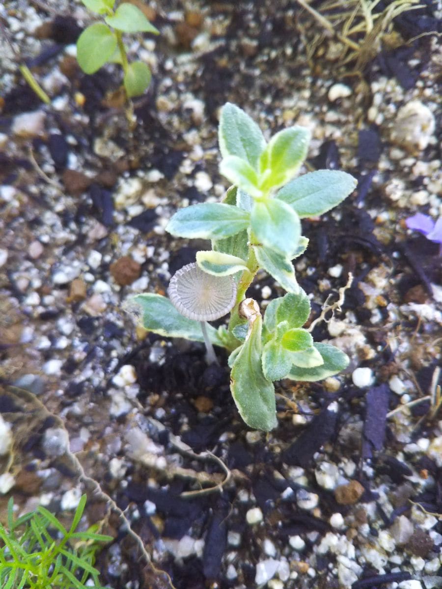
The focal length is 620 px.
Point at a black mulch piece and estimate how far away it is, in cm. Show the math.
Position in the image: (215, 539)
Edges: (209, 578), (223, 498)
Size in the image = sqrt((223 - 209)**2 + (578 - 498)**2) = 81 px
True size ~ 2.3 cm
Depth = focal length * true size / size in the image = 620 * 2.3 / 81 = 17.6 cm
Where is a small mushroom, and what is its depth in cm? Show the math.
Position in the image: (201, 297)
Edges: (186, 264), (217, 362)
Size in the image = sqrt((217 - 186)**2 + (362 - 264)**2) = 103 px
True size ~ 2.6 cm
Depth = focal length * true size / size in the image = 620 * 2.6 / 103 = 15.7 cm
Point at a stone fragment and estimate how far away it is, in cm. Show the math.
Position in the image: (413, 126)
Edges: (407, 150), (419, 100)
Size in the image = sqrt((419 - 407)**2 + (150 - 100)**2) = 51 px
True size ~ 1.8 cm
Depth = focal length * true size / size in the image = 620 * 1.8 / 51 = 21.9 cm
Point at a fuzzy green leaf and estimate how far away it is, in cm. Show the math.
Position in the image: (253, 383)
Edges: (250, 319), (257, 429)
Size in the image = sqrt((257 - 250)**2 + (429 - 319)**2) = 110 px
True size ~ 3.0 cm
Depth = focal length * true size / size in the image = 620 * 3.0 / 110 = 16.9 cm
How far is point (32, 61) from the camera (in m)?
0.221
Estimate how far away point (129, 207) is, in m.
0.221
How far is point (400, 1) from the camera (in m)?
0.216
